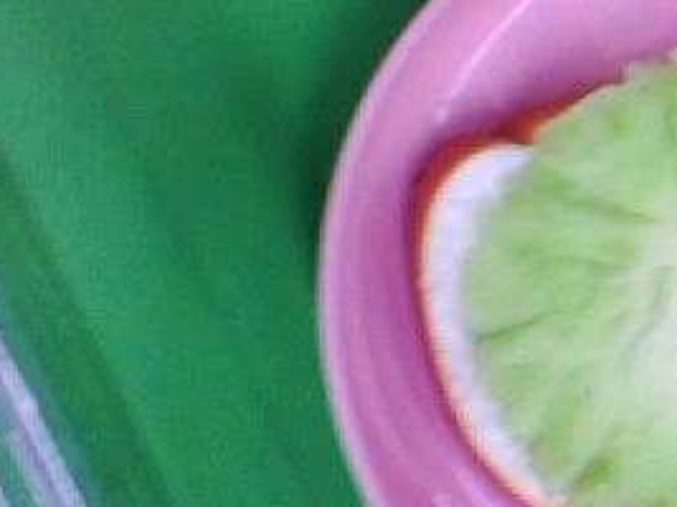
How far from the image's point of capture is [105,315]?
0.310 m

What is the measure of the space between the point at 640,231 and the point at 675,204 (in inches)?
0.42

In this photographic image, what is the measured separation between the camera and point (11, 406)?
0.311 meters

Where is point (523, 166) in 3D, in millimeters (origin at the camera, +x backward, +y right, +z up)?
(-283, 42, 20)

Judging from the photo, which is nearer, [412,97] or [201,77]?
[412,97]

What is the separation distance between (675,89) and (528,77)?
1.41 inches

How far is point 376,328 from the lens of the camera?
29.1 centimetres

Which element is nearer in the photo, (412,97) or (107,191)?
(412,97)

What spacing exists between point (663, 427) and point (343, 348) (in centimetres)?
7.6

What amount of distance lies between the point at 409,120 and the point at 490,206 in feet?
0.090

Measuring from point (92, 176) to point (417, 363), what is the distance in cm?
9.0

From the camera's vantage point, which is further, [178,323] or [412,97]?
[178,323]

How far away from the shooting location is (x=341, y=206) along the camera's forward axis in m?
0.278

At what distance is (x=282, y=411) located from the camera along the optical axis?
314 mm

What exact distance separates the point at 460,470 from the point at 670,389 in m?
0.053

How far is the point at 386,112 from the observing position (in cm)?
27.9

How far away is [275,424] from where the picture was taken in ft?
1.029

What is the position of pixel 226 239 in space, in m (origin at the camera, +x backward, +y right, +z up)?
(-0.309, -0.027, 0.004)

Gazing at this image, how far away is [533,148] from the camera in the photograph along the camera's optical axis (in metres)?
0.282

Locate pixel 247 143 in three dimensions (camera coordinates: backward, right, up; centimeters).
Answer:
(-30.7, -2.2, 2.7)

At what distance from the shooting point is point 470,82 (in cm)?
29.4
